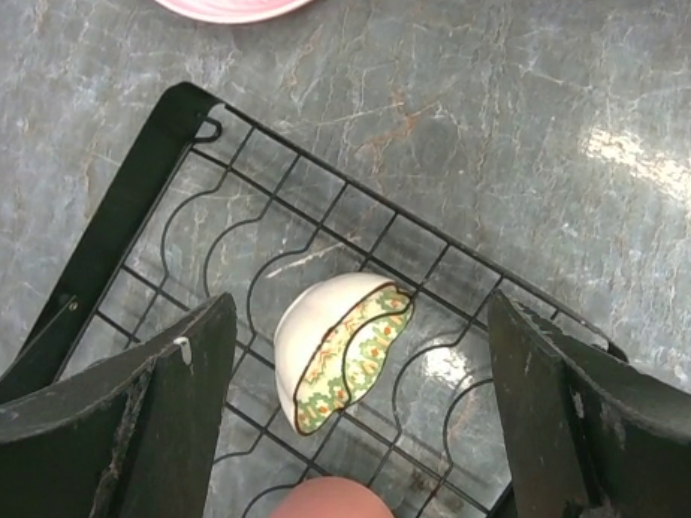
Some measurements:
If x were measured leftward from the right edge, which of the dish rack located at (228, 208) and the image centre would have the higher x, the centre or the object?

the object

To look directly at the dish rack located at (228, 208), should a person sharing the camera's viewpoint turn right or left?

left

